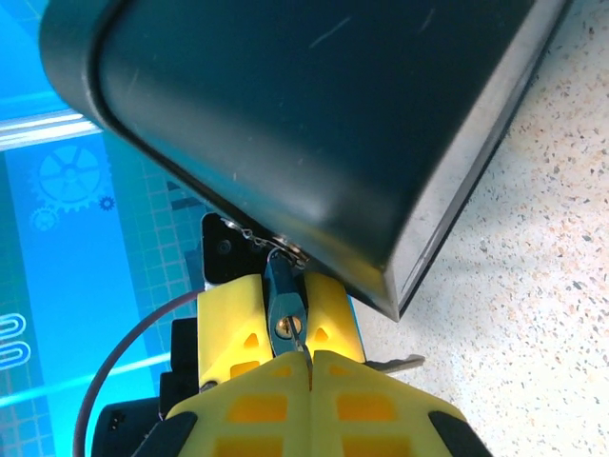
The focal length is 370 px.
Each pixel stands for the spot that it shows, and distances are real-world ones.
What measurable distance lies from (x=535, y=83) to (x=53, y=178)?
0.843m

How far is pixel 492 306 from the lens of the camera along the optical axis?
0.258 meters

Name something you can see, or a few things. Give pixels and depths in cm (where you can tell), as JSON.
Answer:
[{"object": "dark box", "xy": [304, 114]}, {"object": "padlock", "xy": [284, 302], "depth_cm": 11.1}]

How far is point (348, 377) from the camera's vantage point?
0.076 metres

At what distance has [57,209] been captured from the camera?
74.0 cm

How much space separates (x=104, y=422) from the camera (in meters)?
0.221

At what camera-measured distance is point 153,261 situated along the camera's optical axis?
0.749 meters

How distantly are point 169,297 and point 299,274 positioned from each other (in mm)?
683

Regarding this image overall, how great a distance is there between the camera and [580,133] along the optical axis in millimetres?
163

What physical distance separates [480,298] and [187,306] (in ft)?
1.975

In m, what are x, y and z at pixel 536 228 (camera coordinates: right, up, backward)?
(0.126, 0.002, -0.202)

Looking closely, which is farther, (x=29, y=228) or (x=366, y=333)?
(x=29, y=228)

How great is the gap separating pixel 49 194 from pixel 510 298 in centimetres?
82.9

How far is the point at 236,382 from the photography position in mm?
74

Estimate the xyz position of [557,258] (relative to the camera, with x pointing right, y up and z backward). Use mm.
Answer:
(131, -14, -192)

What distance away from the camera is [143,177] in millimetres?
768

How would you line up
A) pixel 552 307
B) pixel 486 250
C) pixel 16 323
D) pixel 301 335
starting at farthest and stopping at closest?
pixel 16 323 → pixel 486 250 → pixel 552 307 → pixel 301 335
